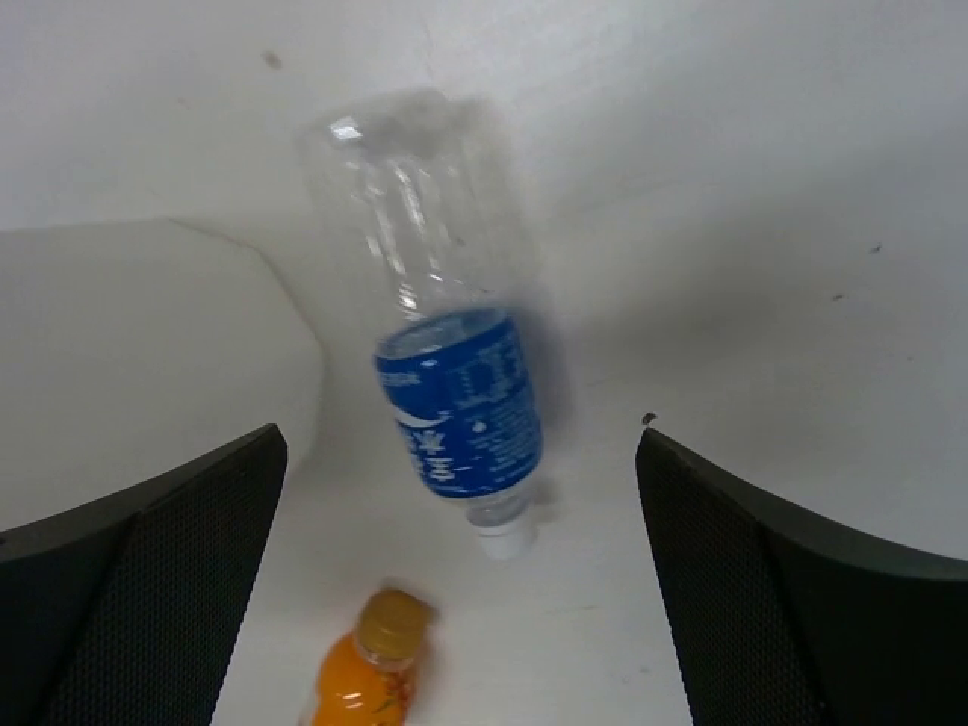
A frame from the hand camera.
Query: If a loop walks image rows from top to bottom, which of the orange bottle near (x=368, y=672) or the blue-labelled bottle near (x=451, y=369) does it hit first?
Result: the blue-labelled bottle
Query: If I tell someone to run a cable straight from the camera to one object, which needs more cable, the orange bottle near (x=368, y=672) or the blue-labelled bottle near (x=451, y=369)?
Result: the orange bottle
